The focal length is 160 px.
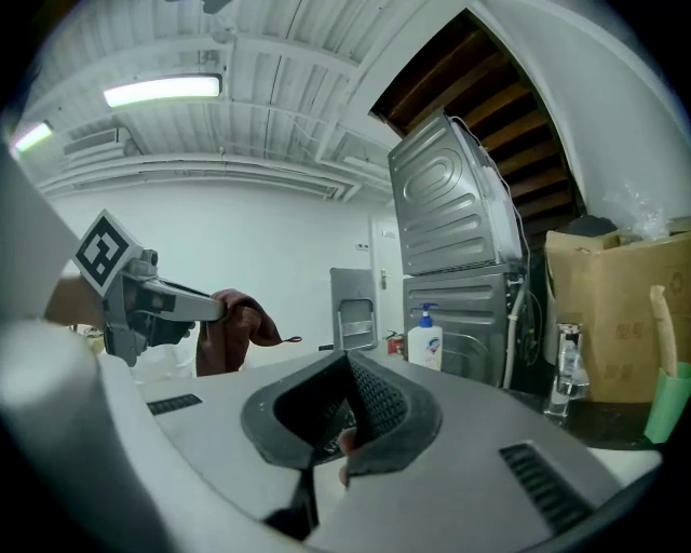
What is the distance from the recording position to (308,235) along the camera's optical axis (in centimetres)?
221.5

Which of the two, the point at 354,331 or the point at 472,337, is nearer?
the point at 472,337

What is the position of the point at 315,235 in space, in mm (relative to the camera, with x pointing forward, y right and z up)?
(2268, -441, 501)

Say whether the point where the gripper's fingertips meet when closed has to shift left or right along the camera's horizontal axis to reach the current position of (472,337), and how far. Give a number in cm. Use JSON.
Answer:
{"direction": "right", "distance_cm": 49.7}

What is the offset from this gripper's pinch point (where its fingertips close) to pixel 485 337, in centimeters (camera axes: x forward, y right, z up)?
(36.8, 52.0, -19.3)

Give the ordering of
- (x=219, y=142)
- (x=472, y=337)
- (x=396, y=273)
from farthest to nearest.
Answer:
(x=396, y=273) > (x=219, y=142) > (x=472, y=337)

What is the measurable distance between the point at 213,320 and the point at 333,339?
2.189 meters

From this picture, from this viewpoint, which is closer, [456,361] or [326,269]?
[456,361]

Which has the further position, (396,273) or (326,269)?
(396,273)

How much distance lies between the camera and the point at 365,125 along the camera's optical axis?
1308 millimetres

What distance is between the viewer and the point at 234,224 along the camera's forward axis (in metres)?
1.782

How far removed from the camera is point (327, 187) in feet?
7.559

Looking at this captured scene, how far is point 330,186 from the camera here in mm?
2125

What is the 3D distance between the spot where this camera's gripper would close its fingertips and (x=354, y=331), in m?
2.093

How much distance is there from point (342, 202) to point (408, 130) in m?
1.479

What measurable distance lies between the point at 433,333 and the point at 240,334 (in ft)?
1.219

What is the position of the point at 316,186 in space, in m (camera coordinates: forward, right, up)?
(2.233, -0.441, 1.254)

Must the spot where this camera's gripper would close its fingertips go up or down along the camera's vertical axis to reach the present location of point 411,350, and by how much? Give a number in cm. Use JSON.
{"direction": "down", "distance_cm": 12.9}

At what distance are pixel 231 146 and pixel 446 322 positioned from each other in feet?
9.154

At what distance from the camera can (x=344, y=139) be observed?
5.472 ft

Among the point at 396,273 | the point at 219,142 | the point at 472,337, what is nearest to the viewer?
the point at 472,337

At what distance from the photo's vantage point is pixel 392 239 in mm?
2927

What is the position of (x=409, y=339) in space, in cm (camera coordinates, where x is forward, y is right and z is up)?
(34.9, 14.6, -15.9)

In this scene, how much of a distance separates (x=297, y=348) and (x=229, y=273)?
1242 mm

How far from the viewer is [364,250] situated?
2614 mm

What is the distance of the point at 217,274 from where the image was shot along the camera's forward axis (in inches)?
63.69

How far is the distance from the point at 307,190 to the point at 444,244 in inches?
79.99
